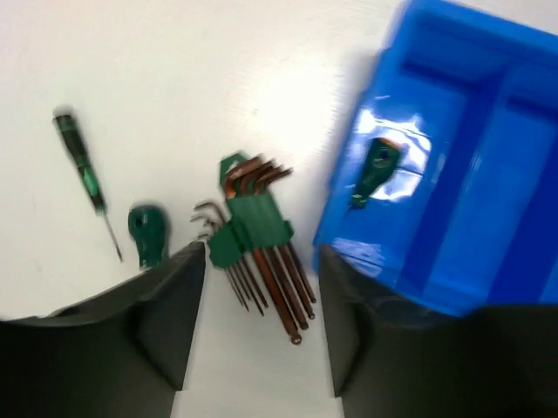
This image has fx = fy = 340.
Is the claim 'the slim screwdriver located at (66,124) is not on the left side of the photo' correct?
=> no
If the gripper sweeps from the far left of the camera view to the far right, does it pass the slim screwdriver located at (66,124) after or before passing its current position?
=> before
